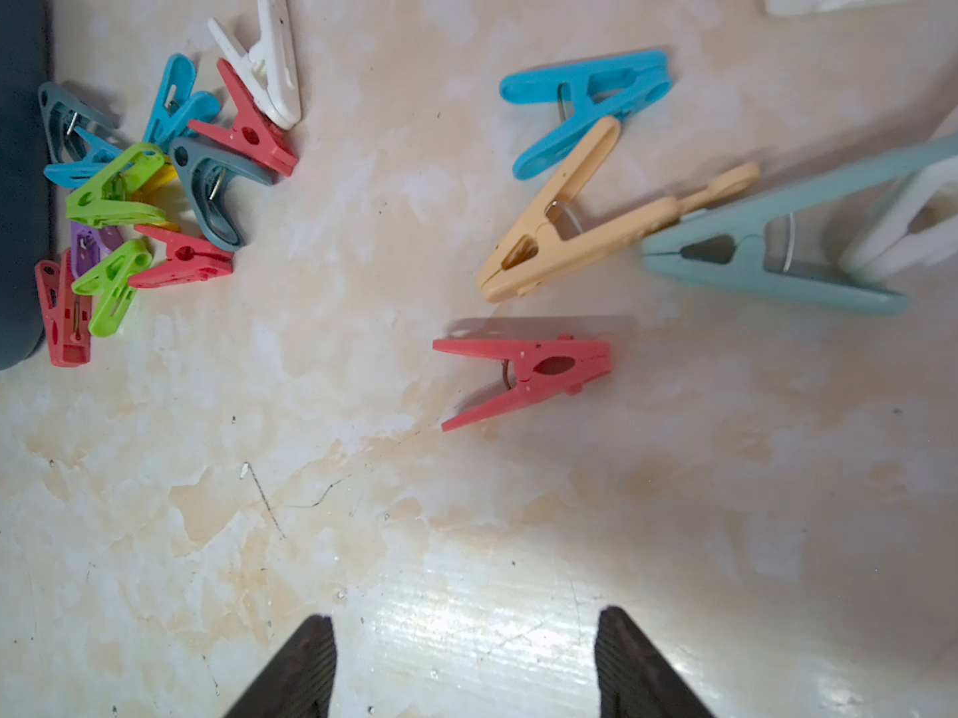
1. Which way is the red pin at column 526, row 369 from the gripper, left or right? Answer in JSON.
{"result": "right"}
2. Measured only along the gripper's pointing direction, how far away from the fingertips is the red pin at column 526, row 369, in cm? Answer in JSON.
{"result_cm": 6.6}
